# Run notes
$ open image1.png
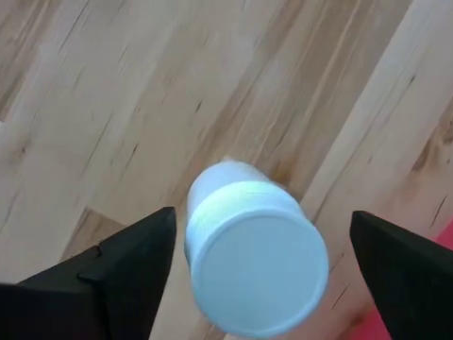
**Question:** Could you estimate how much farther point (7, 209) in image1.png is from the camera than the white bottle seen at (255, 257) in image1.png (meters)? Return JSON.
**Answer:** {"result_m": 0.061}

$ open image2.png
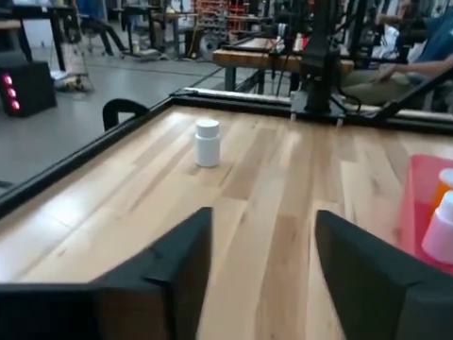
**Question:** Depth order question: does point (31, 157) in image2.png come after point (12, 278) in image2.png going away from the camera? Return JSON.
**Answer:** {"result": true}

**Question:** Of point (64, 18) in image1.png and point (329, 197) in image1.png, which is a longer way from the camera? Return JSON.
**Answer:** {"result": "point (329, 197) in image1.png"}

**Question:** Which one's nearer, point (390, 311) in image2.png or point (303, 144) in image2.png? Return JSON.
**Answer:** {"result": "point (390, 311) in image2.png"}

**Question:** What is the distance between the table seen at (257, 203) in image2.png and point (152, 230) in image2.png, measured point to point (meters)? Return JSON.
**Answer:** {"result_m": 0.142}

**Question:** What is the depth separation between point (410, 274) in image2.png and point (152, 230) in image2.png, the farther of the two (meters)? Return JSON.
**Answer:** {"result_m": 0.300}

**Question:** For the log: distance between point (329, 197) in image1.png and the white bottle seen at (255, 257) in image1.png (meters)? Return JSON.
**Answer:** {"result_m": 0.086}

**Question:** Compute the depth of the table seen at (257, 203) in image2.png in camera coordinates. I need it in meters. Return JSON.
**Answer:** {"result_m": 0.414}

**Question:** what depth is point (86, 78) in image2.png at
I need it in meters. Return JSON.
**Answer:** {"result_m": 4.267}

